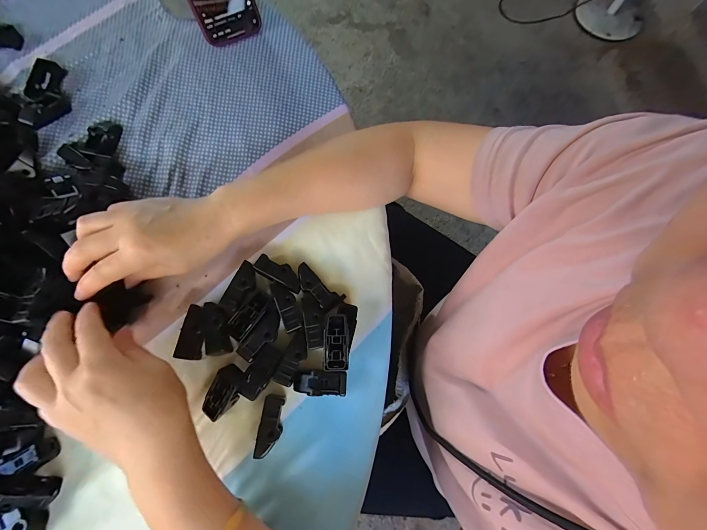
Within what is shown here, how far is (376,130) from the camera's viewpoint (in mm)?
321

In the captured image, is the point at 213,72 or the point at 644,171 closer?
the point at 644,171

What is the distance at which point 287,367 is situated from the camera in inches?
11.11

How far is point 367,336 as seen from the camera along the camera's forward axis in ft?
1.027

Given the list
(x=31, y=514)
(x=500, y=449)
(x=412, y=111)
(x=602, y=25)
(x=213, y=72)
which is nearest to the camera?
(x=500, y=449)

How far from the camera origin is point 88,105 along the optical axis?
36.9 centimetres

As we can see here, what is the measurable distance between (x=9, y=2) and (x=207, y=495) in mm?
652

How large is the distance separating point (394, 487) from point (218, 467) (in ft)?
1.289

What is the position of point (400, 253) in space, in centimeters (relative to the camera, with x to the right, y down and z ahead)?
(9.1, -2.3, 60.1)

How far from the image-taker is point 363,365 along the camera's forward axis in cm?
30.4

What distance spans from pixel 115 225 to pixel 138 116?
19.2 centimetres

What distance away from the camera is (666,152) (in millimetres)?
188

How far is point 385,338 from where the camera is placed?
31.6 centimetres

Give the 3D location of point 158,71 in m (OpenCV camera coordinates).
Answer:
(-0.244, -0.242, 0.391)

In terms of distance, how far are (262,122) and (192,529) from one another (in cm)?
38.3

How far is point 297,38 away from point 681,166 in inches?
17.01

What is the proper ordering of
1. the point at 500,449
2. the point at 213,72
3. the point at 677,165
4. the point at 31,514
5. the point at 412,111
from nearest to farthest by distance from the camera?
the point at 677,165 → the point at 500,449 → the point at 31,514 → the point at 213,72 → the point at 412,111

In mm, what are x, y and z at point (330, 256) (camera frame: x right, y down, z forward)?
(-24, -9, 329)

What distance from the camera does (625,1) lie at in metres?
1.652

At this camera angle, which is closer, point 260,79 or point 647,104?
point 260,79

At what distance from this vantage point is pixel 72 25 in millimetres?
410

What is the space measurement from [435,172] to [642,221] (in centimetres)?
16.5

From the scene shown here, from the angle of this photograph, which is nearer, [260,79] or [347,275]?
[347,275]
